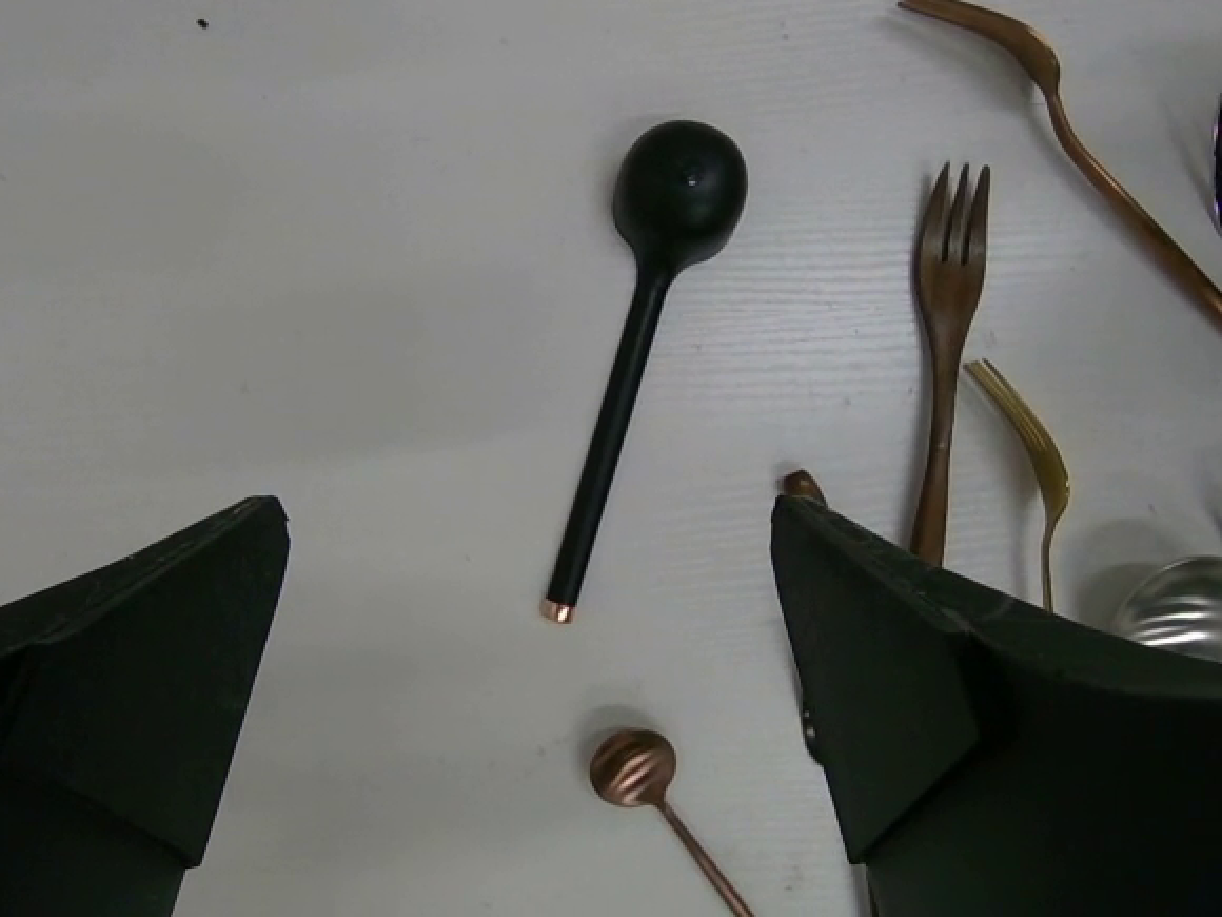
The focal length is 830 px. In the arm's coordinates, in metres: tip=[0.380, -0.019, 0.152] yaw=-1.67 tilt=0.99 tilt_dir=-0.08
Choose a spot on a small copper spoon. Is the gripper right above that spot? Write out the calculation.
Small copper spoon: at (635, 762)
Spot straight below the gripper: (548, 511)
Gap right in the picture ≈ 0.028 m
Gap up in the picture ≈ -0.082 m
Picture right, in the arm's axes = (cos(yaw), sin(yaw)) = (cos(-1.67), sin(-1.67)) = (-0.099, -0.995)
Picture up, in the arm's axes = (-sin(yaw), cos(yaw)) = (0.995, -0.099)
Move = gap right × picture right + gap up × picture up = 0.028 × (-0.099, -0.995) + (-0.082) × (0.995, -0.099) = (-0.084, -0.020) m
New position = tip + move = (0.380, -0.019) + (-0.084, -0.020) = (0.296, -0.039) m
Distance to move = √((-0.084)² + (-0.020)²) = 0.086 m
Lined up (within 0.02 m)? 0.086 ≥ 0.02, so no
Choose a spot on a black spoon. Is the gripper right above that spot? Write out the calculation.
Black spoon: at (681, 190)
Spot straight below the gripper: (548, 511)
Gap right in the picture ≈ 0.045 m
Gap up in the picture ≈ 0.104 m
Picture right, in the arm's axes = (cos(yaw), sin(yaw)) = (cos(-1.67), sin(-1.67)) = (-0.099, -0.995)
Picture up, in the arm's axes = (-sin(yaw), cos(yaw)) = (0.995, -0.099)
Move = gap right × picture right + gap up × picture up = 0.045 × (-0.099, -0.995) + 0.104 × (0.995, -0.099) = (0.099, -0.055) m
New position = tip + move = (0.380, -0.019) + (0.099, -0.055) = (0.479, -0.074) m
Distance to move = √(0.099² + (-0.055)²) = 0.113 m
Lined up (within 0.02 m)? 0.113 ≥ 0.02, so no
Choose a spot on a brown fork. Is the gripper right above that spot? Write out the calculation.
Brown fork: at (953, 243)
Spot straight below the gripper: (548, 511)
Gap right in the picture ≈ 0.143 m
Gap up in the picture ≈ 0.093 m
Picture right, in the arm's axes = (cos(yaw), sin(yaw)) = (cos(-1.67), sin(-1.67)) = (-0.099, -0.995)
Picture up, in the arm's axes = (-sin(yaw), cos(yaw)) = (0.995, -0.099)
Move = gap right × picture right + gap up × picture up = 0.143 × (-0.099, -0.995) + 0.093 × (0.995, -0.099) = (0.078, -0.151) m
New position = tip + move = (0.380, -0.019) + (0.078, -0.151) = (0.458, -0.170) m
Distance to move = √(0.078² + (-0.151)²) = 0.170 m
Lined up (within 0.02 m)? 0.170 ≥ 0.02, so no
